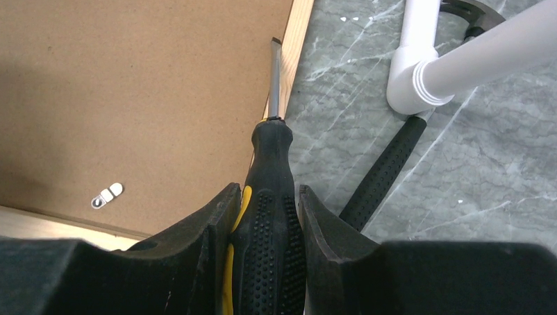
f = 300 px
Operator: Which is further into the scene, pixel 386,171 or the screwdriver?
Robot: Pixel 386,171.
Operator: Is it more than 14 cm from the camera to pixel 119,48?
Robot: Yes.
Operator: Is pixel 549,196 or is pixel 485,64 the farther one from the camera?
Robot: Pixel 549,196.
